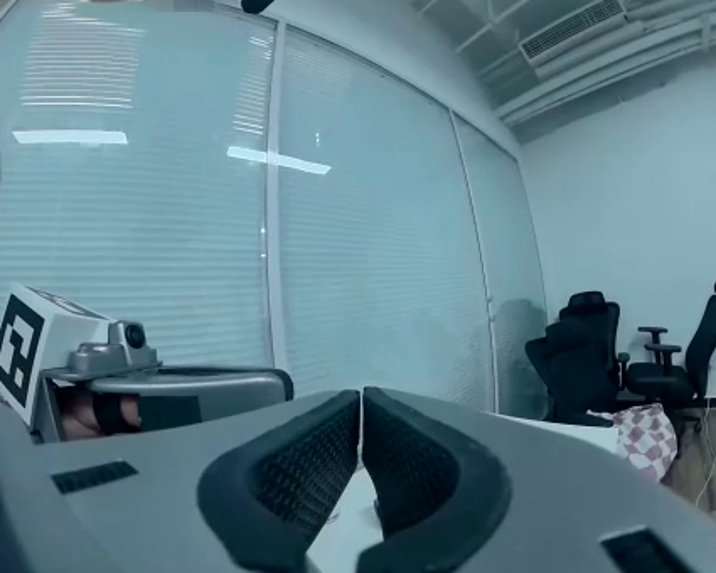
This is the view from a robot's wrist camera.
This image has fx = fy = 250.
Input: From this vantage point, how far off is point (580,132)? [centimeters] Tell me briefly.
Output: Point (580,132) appears at a camera distance of 161.8 cm.
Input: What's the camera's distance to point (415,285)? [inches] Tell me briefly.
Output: The camera sees point (415,285) at a depth of 38.8 in.
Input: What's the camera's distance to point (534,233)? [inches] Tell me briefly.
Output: In this image, the depth of point (534,233) is roughly 78.6 in.
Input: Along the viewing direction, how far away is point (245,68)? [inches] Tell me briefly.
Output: Point (245,68) appears at a camera distance of 25.5 in.
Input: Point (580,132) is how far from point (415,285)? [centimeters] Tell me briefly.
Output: In the real scene, point (415,285) and point (580,132) are separated by 240.4 cm, point to point.
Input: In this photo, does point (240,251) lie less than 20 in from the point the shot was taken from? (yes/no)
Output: no
